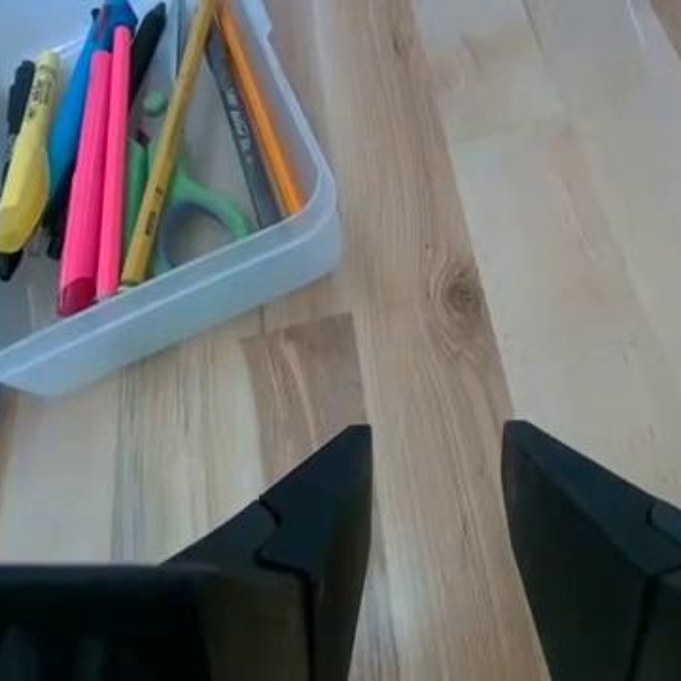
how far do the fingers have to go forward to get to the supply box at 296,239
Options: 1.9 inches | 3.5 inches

3.5 inches

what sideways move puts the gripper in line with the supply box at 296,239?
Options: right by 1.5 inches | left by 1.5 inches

left by 1.5 inches

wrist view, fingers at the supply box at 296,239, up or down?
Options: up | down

up

